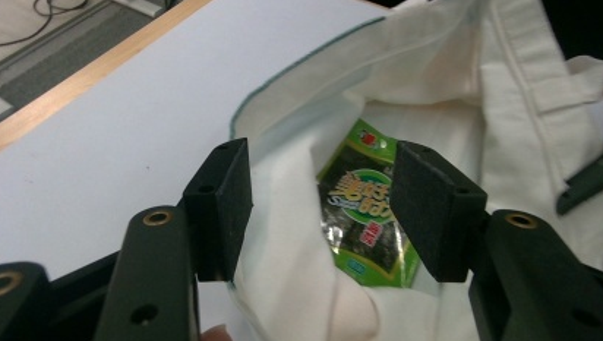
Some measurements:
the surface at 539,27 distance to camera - 9 in.
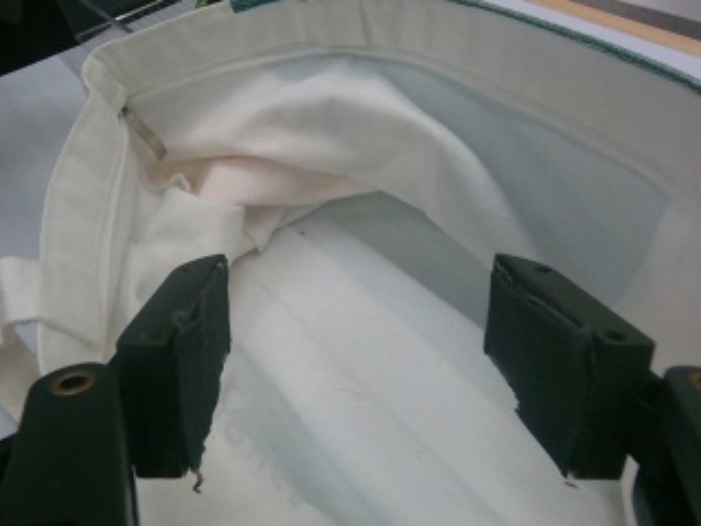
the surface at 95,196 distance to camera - 8 in.
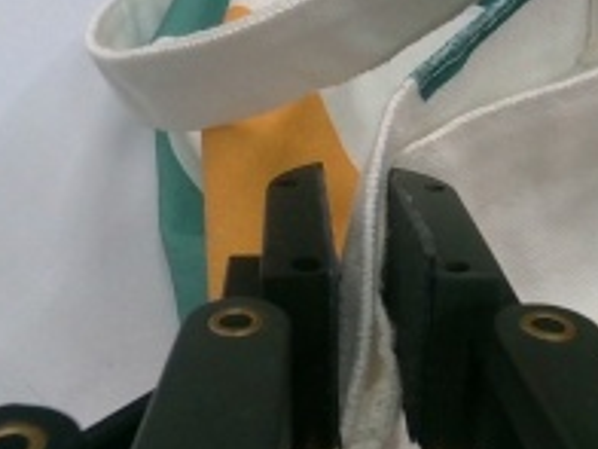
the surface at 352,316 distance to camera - 4 in.
